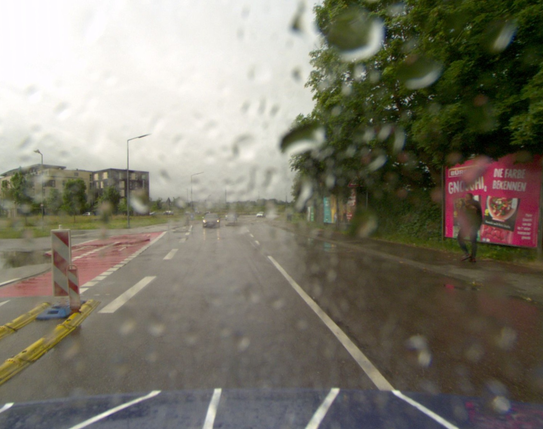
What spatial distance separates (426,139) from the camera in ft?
29.8

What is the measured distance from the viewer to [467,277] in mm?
8779

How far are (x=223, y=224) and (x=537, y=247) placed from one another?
3307 centimetres

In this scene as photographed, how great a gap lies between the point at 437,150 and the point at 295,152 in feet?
30.2

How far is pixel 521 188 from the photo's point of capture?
1038 centimetres

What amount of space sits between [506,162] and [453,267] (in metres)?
3.35

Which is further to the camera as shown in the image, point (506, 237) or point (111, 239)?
point (111, 239)

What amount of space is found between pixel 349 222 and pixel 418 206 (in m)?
8.11

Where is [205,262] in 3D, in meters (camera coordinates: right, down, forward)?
(-2.19, 1.53, 10.91)

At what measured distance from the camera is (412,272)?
1001cm

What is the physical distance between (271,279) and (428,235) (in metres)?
8.37

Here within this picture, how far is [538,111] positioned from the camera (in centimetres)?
679

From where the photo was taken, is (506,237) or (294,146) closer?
(506,237)

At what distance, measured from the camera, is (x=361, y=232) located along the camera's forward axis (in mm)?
19590

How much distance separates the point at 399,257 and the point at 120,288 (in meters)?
8.81

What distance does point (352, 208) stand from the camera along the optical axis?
74.0ft

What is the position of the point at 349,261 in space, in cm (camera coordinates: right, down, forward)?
(237, 152, 1178)

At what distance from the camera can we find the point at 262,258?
38.9 ft

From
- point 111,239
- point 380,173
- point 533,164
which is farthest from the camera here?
point 111,239

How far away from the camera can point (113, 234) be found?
24.5m

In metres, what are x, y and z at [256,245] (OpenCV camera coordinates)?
(-0.83, 1.43, 15.98)

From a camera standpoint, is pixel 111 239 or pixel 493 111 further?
pixel 111 239

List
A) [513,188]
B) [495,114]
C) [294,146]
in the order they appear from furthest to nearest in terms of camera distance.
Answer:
[294,146] → [513,188] → [495,114]
